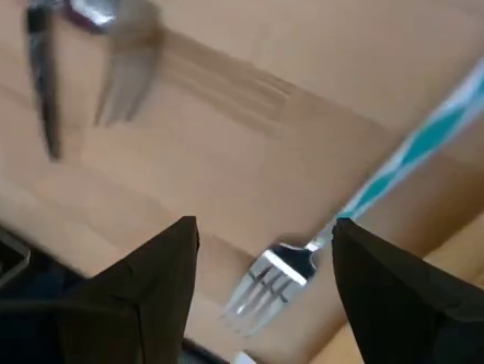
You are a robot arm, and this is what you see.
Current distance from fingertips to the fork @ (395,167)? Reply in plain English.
That's about 71 millimeters.
